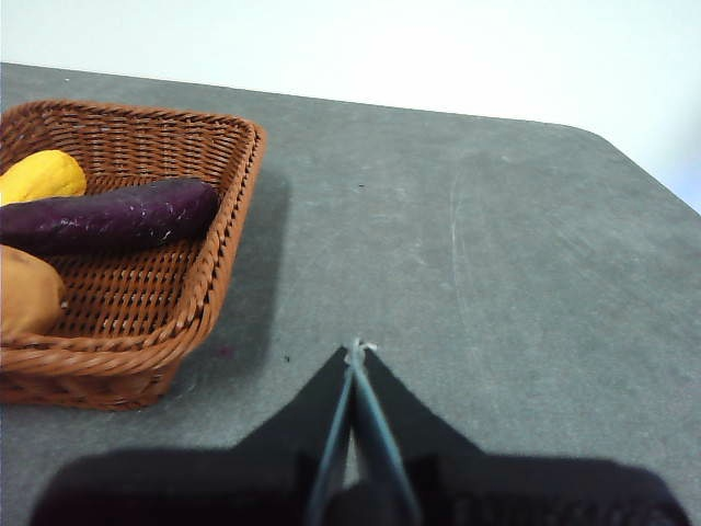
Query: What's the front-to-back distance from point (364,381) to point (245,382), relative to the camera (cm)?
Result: Looks like 16.6 centimetres.
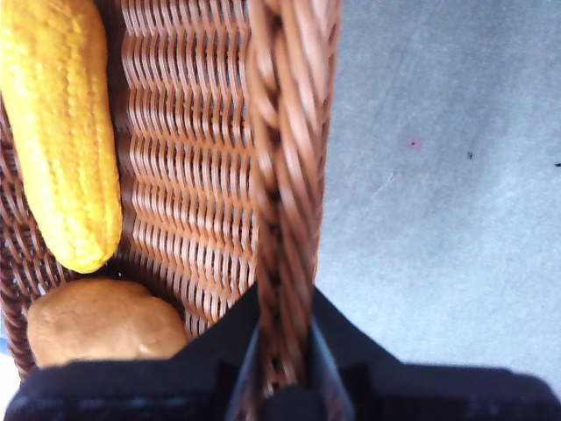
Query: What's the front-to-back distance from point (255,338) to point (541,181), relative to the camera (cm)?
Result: Looks like 17.4 centimetres.
